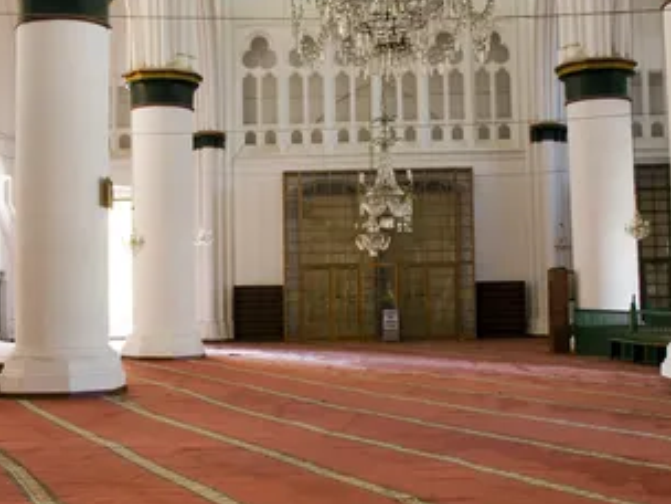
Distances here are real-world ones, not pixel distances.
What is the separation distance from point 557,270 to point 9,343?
8120 mm

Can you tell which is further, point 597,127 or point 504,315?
point 504,315

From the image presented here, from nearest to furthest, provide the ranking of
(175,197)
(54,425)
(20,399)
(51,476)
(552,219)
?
(51,476)
(54,425)
(20,399)
(175,197)
(552,219)

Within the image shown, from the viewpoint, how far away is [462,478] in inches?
197

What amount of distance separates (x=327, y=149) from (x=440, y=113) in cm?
206

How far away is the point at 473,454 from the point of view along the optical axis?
5.74 m

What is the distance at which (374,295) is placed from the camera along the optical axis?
64.7 ft

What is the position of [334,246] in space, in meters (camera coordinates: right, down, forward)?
(-0.02, -0.10, 19.92)

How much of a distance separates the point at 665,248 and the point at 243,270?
737cm

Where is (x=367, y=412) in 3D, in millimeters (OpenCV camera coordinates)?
(213, 1068, 7773)

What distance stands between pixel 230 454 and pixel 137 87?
8404 mm

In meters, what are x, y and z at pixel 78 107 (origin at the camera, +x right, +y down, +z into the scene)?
(-2.04, -1.15, 9.09)

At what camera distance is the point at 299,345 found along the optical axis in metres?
18.0

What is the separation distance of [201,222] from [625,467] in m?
14.7

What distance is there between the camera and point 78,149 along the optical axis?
911cm

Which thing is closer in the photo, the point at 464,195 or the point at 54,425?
the point at 54,425

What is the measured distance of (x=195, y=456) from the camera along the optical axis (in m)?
5.78

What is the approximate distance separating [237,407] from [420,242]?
11946 millimetres

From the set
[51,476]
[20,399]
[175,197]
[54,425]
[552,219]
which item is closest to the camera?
[51,476]

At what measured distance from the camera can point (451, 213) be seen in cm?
1987

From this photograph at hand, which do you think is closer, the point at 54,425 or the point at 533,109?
the point at 54,425

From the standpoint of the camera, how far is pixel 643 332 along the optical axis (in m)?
12.5

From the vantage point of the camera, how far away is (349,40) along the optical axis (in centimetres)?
1138
